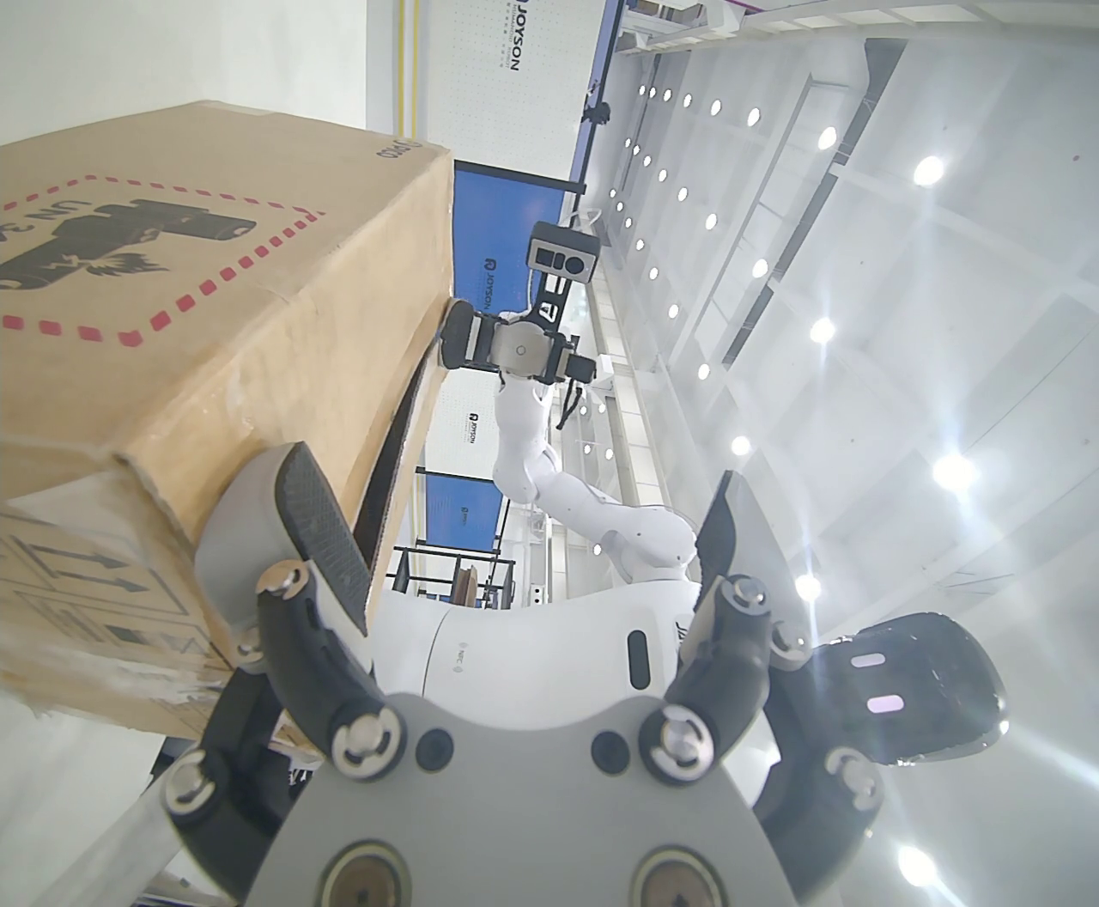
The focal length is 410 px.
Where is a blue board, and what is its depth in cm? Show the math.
Pixel: (464, 508)
Edges: (426, 509), (498, 518)
Size in pixels = sqrt((498 - 426)^2 + (518 - 509)^2) = 73 px
Actual size ≈ 79.4 cm
Distance from the camera = focal length * actual size / size in pixels = 410 * 79.4 / 73 = 445.9 cm
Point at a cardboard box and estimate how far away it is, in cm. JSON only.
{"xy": [219, 284], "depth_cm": 9.2}
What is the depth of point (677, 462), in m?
6.115
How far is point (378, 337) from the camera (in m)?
0.167
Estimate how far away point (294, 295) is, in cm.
9.6
